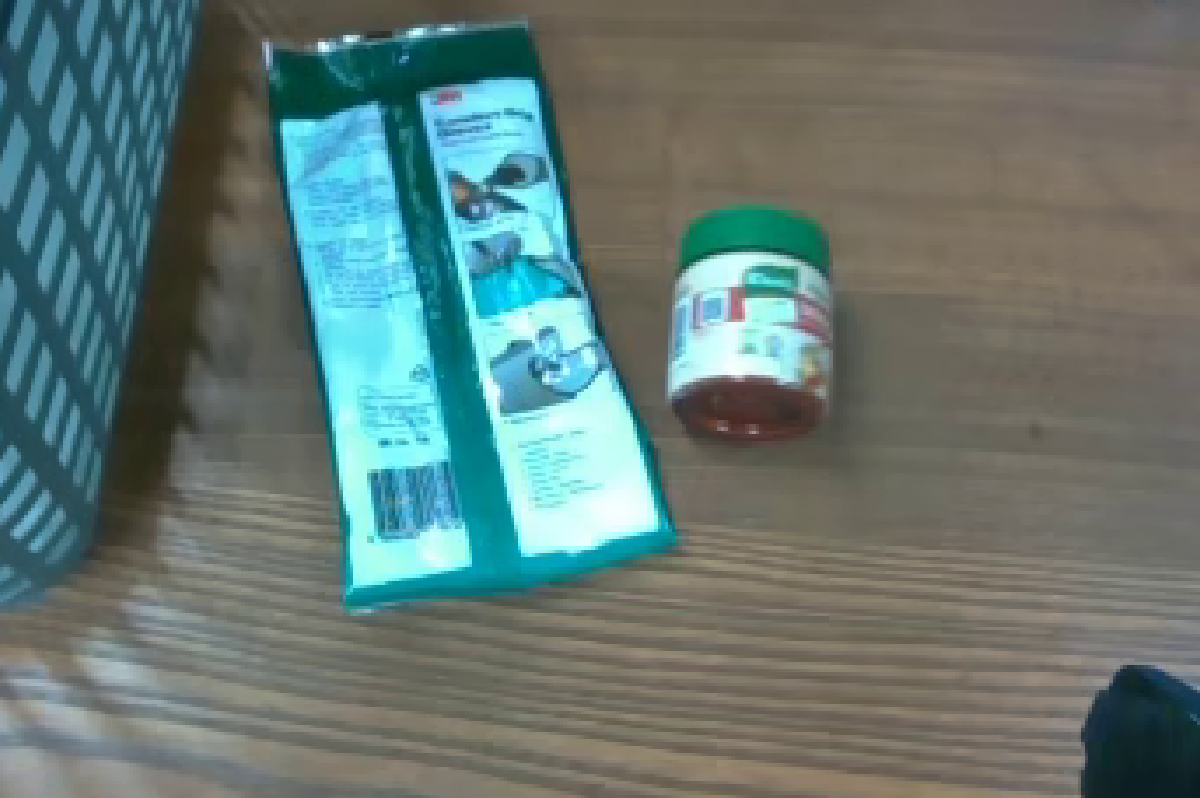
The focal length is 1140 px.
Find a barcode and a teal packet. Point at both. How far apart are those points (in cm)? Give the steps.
Barcode: at (411, 491), depth ~ 47.2 cm
Teal packet: at (488, 442), depth ~ 48.4 cm
Gap across the image ~ 3.7 cm
Depth gap = 48.4 - 47.2 = 1.2 cm
Straight-line distance = sqrt(gap across the image**2 + depth gap**2) = sqrt(3.7**2 + 1.2**2) = 3.9 cm
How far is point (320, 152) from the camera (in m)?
0.552
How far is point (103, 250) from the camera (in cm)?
40.5
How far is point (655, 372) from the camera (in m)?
0.518
